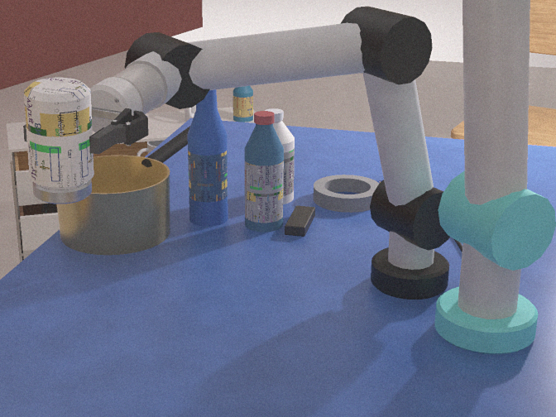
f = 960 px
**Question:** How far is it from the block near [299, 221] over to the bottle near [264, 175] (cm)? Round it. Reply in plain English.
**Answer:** I'd say 9 cm.

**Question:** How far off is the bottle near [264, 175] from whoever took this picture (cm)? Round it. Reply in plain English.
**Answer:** About 142 cm from the camera.

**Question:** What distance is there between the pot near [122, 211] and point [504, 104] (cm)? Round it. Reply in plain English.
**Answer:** Roughly 57 cm.

